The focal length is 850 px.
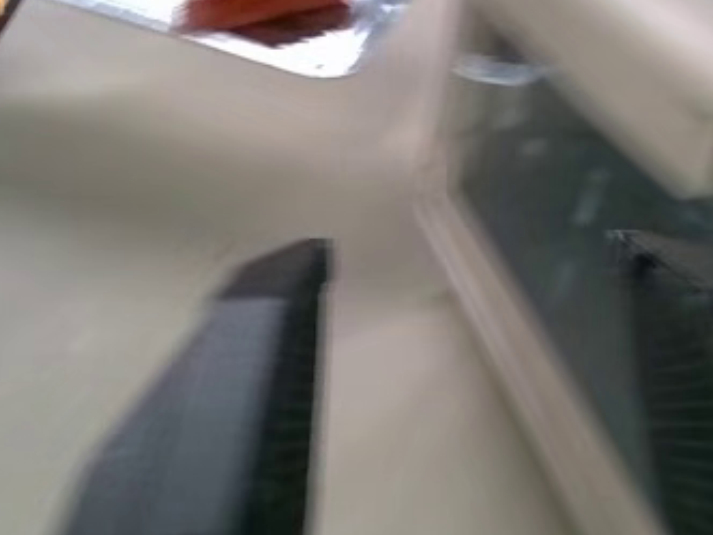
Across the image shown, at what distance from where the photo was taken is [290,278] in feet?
0.280

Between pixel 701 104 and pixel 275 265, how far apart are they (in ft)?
0.336

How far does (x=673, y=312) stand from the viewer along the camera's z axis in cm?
8.1

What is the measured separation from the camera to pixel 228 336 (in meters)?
0.076

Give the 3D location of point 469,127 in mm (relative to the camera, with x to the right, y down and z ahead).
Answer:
(46, -57, 340)

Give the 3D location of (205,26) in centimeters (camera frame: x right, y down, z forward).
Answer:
(-6.9, -11.1, 38.7)

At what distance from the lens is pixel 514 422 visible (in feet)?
1.037

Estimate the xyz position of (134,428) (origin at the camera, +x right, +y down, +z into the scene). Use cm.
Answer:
(-1.7, 1.2, 6.9)

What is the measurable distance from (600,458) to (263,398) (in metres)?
0.196

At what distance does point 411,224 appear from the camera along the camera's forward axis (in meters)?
0.404

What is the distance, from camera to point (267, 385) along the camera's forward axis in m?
0.071

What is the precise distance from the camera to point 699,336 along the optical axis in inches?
2.93

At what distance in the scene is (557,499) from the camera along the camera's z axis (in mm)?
286

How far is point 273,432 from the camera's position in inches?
2.75
